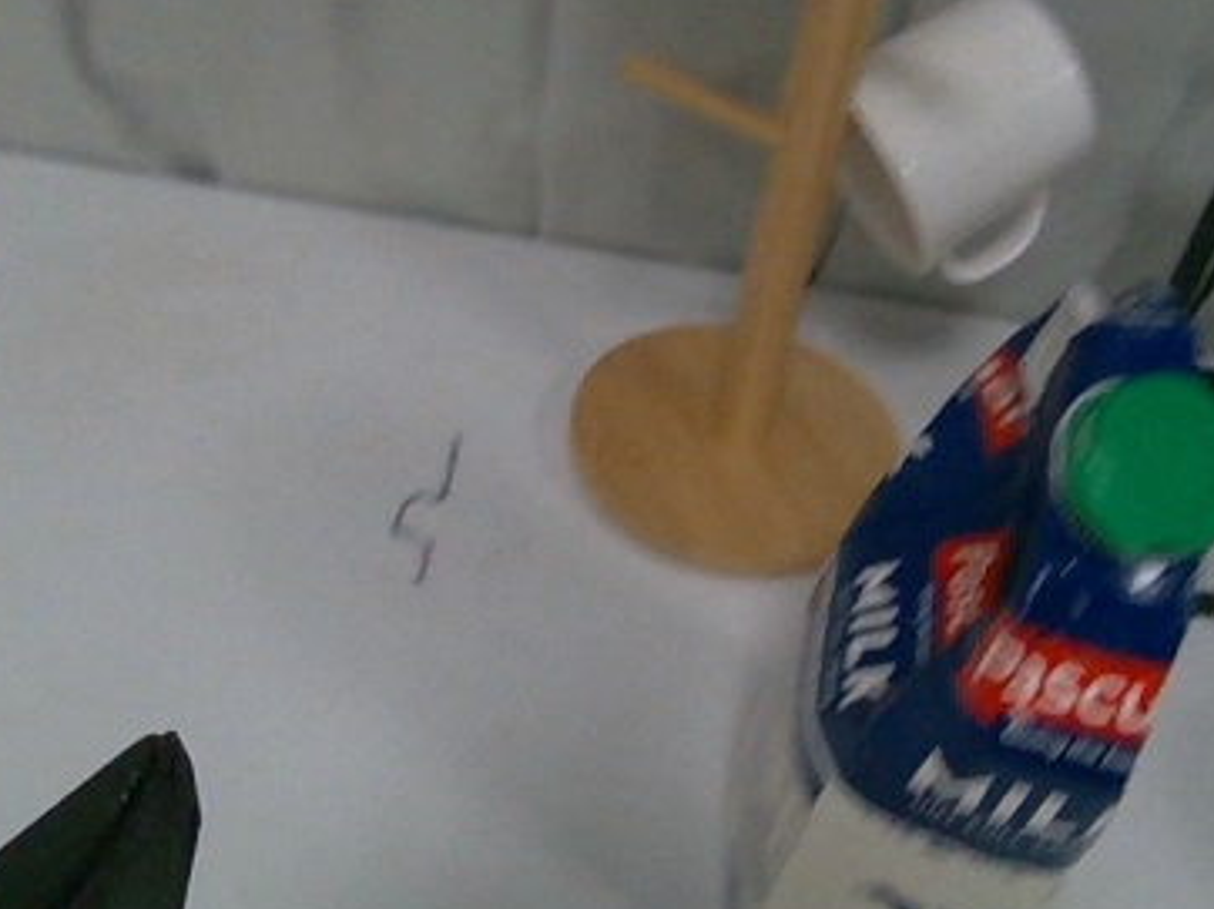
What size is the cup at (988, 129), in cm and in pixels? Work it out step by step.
Physical span ~ 8.8 cm
Edges: (849, 206), (1085, 77)
Span in the image = sqrt((1085 - 849)**2 + (206 - 77)**2) = 269 px
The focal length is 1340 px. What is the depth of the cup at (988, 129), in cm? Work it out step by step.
Distance = focal length * physical span / span in the image = 1340 * 8.8 / 269 = 43.8 cm
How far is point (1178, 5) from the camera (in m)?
0.45
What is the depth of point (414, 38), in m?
0.51
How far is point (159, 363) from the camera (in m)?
0.52
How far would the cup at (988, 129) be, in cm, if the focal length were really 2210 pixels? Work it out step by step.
Distance = focal length * physical span / span in the image = 2210 * 8.8 / 269 = 72.3 cm
